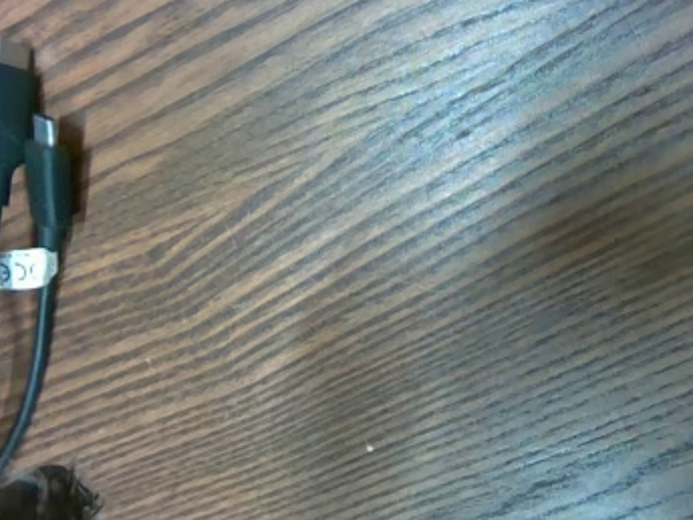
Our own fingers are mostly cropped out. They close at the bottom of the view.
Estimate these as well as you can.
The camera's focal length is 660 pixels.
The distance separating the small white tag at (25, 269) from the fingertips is 13.3 centimetres.
